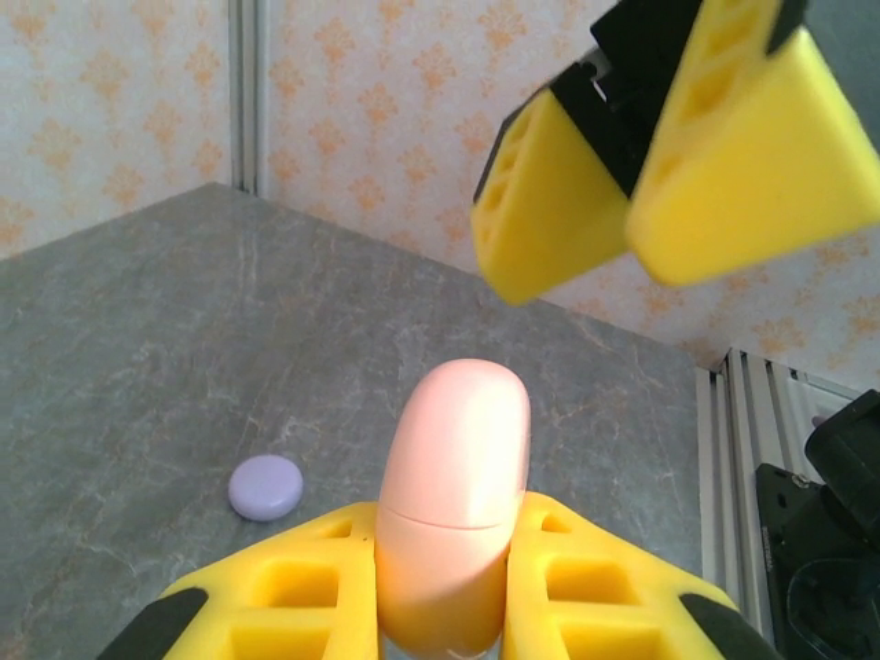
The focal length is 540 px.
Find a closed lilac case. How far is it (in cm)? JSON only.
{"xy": [266, 487], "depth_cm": 36.2}
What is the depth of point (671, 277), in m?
0.097
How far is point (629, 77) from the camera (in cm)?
16.0
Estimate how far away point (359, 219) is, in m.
0.805
